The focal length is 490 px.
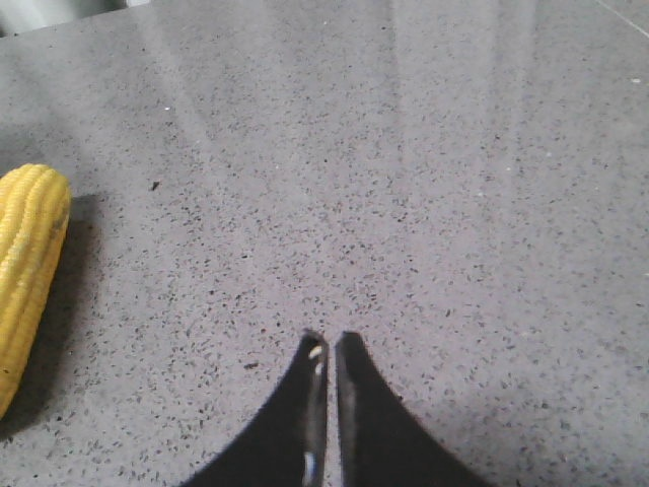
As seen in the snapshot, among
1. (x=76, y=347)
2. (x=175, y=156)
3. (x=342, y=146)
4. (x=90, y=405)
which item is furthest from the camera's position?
(x=175, y=156)

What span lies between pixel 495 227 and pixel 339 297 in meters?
0.090

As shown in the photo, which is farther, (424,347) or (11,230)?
(11,230)

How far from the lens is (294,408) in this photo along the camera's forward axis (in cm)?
8.1

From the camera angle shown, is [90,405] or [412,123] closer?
[90,405]

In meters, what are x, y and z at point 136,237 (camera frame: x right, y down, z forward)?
(-0.114, 0.003, 0.296)

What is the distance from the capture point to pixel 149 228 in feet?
0.984

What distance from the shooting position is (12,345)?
22.1 centimetres

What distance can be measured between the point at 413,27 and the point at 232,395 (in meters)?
0.354

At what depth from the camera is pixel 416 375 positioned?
0.207m

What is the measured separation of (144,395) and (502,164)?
22.6 centimetres

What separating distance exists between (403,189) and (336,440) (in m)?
0.210

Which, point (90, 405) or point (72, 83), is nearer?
point (90, 405)

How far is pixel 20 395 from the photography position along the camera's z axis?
0.231m

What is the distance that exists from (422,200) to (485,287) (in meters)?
0.068

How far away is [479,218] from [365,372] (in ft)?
0.626

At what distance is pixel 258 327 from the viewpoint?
0.776 ft

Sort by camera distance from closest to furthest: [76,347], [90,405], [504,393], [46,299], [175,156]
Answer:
1. [504,393]
2. [90,405]
3. [76,347]
4. [46,299]
5. [175,156]

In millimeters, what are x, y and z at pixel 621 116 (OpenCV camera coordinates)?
(180, -72, 307)

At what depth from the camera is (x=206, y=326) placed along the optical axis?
0.793ft

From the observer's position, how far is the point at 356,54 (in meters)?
0.420

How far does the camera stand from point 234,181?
320 mm

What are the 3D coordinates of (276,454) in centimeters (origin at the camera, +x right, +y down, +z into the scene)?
(-0.7, 3.0, 6.9)
